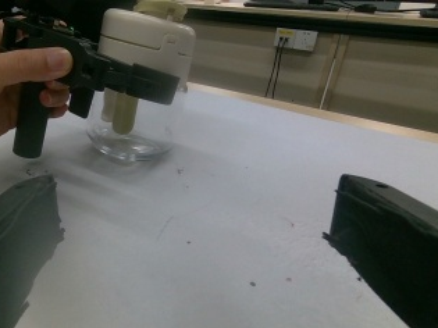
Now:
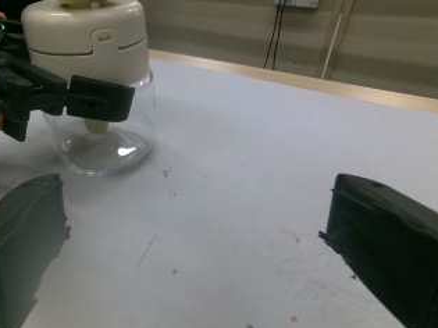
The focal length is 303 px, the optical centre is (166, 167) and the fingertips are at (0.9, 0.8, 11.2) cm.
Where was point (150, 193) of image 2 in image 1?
[166, 185]
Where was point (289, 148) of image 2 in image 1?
[287, 157]
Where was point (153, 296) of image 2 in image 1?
[171, 259]
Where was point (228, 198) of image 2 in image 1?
[233, 192]
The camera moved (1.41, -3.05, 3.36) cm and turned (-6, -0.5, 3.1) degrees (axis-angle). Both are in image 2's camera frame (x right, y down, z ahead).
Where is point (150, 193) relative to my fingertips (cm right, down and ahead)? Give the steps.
Match in image 1: (166, 185)
Lens distortion: small
Without the rotation = (166, 185) rotated by (6, 0.5, -3.1) degrees = (169, 153)
Parallax in y = 153 − 193 = -40 px
Pixels from centre = 153 − 167 = -14 px
Depth = (focal length × move down − pixels from centre × move ahead) / parallax = (303 × (-3.05) − (-14) × 3.36) / (-40) = (-924.15 − (-47.04)) / (-40) = -877.11 / (-40) = 21.9 cm
Right of the camera = (x − centre x) × depth / focal length = (150 − 166) × 21.9 / 303 = -1.2 cm
Down from the camera = (y − centre y) × depth / focal length = (193 − 167) × 21.9 / 303 = 1.9 cm
Offset = (right, down, depth) − fingertips = (-1.2, 1.9, 21.9) − (0.9, 0.8, 11.2) = (-2.1, 1.1, 10.7) cm
Between the fingers? no
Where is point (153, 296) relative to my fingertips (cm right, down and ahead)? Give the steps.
Match in image 1: (171, 259)
Lens distortion: small
Without the rotation = (171, 259) rotated by (6, 0.5, -3.1) degrees = (177, 225)
Parallax in y = 225 − 296 = -71 px
Pixels from centre = 225 − 167 = 58 px
Depth = (focal length × move down − pixels from centre × move ahead) / parallax = (303 × (-3.05) − 58 × 3.36) / (-71) = (-924.15 − 194.88) / (-71) = -1119.03 / (-71) = 15.8 cm
Right of the camera = (x − centre x) × depth / focal length = (153 − 166) × 15.8 / 303 = -0.7 cm
Down from the camera = (y − centre y) × depth / focal length = (296 − 167) × 15.8 / 303 = 6.7 cm
Offset = (right, down, depth) − fingertips = (-0.7, 6.7, 15.8) − (0.9, 0.8, 11.2) = (-1.6, 5.9, 4.6) cm
Between the fingers? no
